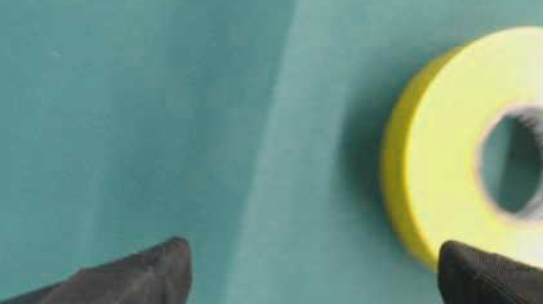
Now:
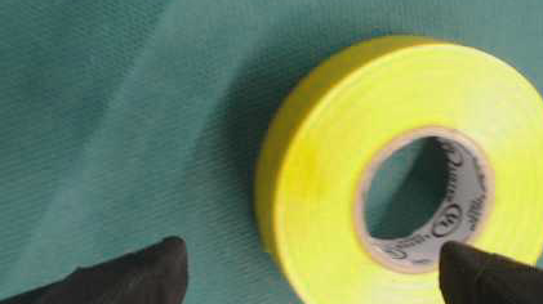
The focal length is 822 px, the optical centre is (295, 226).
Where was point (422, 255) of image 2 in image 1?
out of view
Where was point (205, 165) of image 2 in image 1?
[341, 194]
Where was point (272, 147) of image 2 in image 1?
[392, 159]
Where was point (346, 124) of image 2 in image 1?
[445, 118]
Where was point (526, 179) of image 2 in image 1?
out of view
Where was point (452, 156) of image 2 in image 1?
[538, 128]
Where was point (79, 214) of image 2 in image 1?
[255, 262]
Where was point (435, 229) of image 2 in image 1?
out of view
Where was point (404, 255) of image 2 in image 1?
[528, 218]
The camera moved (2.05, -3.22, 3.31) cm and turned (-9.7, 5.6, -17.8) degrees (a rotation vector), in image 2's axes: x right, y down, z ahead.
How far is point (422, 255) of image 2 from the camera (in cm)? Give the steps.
In image 1: out of view, so can't triangulate
Estimated depth ≈ 20.5 cm
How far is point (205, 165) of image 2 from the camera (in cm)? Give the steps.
In image 1: (341, 194)
Lens distortion: small
With the camera's turn undone = (341, 194) rotated by (9.7, -5.6, 17.8) degrees = (291, 58)
Disparity in y = 58 − 165 = -107 px
Pixels from centre = 58 − 226 = -168 px
Depth = (focal length × move down − pixels from centre × move ahead) ÷ disparity = (822 × (-3.22) − (-168) × 3.31) ÷ (-107) = (-2646.84 − (-556.08)) ÷ (-107) = -2090.76 ÷ (-107) = 19.5 cm
